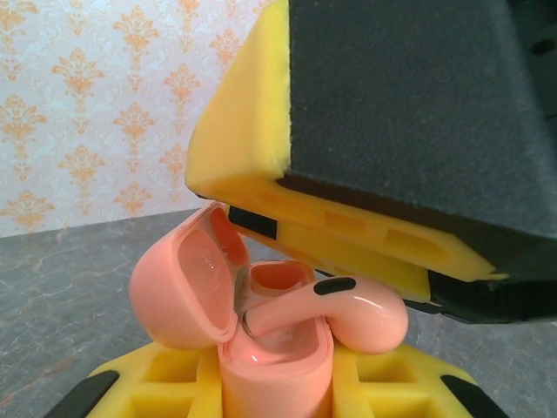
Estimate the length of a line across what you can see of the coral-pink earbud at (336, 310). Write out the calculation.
True size ≈ 2.7 cm
Endpoints: (267, 301), (407, 321)
Size in pixels = sqrt((407 - 267)^2 + (321 - 301)^2) = 141 px
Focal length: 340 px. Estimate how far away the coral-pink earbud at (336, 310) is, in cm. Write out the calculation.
Distance from the camera = focal length * true size / size in pixels = 340 * 2.7 / 141 = 6.5 cm
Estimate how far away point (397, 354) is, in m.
0.07
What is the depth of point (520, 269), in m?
0.04
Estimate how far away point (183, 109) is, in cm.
54.9
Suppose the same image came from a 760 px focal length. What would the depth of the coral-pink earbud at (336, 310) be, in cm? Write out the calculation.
Distance from the camera = focal length * true size / size in pixels = 760 * 2.7 / 141 = 14.6 cm
